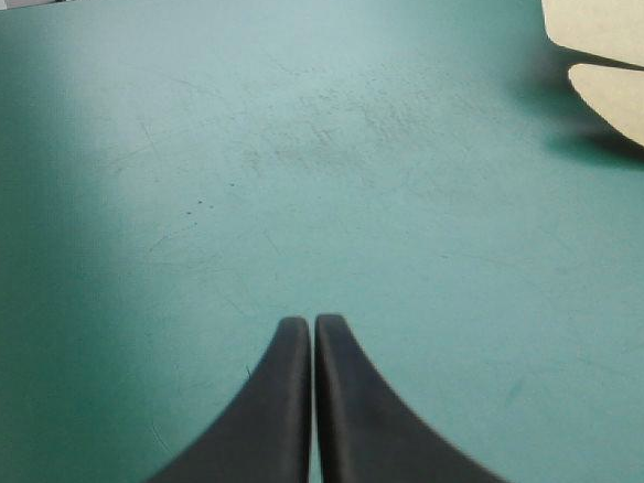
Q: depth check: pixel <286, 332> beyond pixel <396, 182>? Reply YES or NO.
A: NO.
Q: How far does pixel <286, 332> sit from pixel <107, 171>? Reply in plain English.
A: The distance from pixel <107, 171> to pixel <286, 332> is 36.7 cm.
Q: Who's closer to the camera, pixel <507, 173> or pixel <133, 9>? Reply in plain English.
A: Of pixel <133, 9> and pixel <507, 173>, the one nearer the lens is pixel <507, 173>.
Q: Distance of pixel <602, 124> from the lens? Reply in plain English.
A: Pixel <602, 124> is at a depth of 49.5 cm.
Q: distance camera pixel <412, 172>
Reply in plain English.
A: Looking through the camera, pixel <412, 172> is about 43.8 cm away.
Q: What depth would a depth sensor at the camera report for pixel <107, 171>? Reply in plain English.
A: Relative to the camera, pixel <107, 171> sits at a depth of 42.8 cm.
